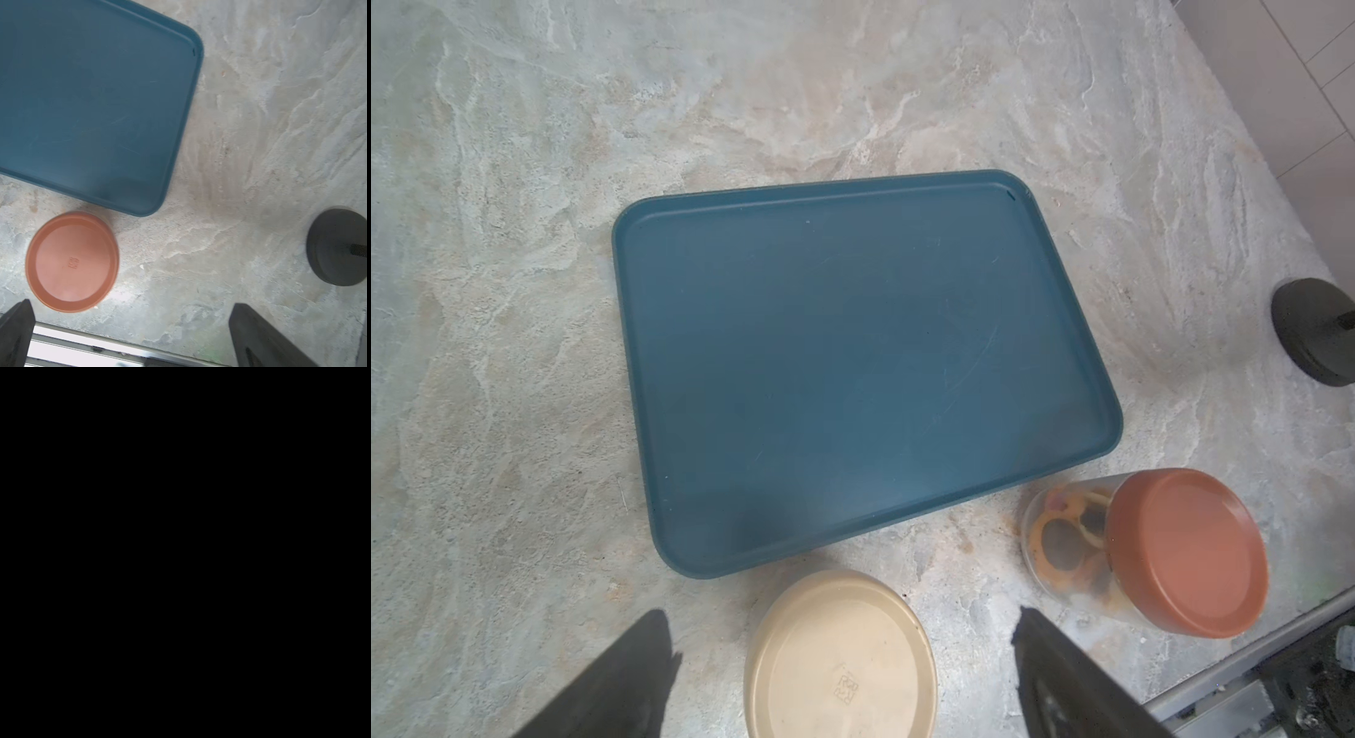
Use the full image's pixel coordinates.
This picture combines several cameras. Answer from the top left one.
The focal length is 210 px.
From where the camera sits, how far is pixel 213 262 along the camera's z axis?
329mm

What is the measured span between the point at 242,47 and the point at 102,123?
253 mm

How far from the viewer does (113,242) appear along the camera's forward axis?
0.184m

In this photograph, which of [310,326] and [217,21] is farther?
[310,326]

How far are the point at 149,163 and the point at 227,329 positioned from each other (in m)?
0.264

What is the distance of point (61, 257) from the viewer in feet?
0.527

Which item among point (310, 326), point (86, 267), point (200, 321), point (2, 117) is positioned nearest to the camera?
point (86, 267)

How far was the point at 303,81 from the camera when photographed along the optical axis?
0.407m

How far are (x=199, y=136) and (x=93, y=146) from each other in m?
0.160

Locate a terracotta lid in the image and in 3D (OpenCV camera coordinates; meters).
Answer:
(72,260), at (-0.099, 0.065, 0.164)

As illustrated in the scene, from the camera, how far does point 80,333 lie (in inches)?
9.80

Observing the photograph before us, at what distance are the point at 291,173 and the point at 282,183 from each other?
0.91 inches

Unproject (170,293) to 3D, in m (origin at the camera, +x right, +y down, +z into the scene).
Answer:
(-0.021, 0.152, 0.302)

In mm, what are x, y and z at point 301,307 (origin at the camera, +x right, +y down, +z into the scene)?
(181, 186, 379)

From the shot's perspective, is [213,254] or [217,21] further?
[217,21]

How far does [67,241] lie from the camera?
0.165 metres

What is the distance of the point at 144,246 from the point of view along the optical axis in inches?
11.48

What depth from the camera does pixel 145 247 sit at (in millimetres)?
292
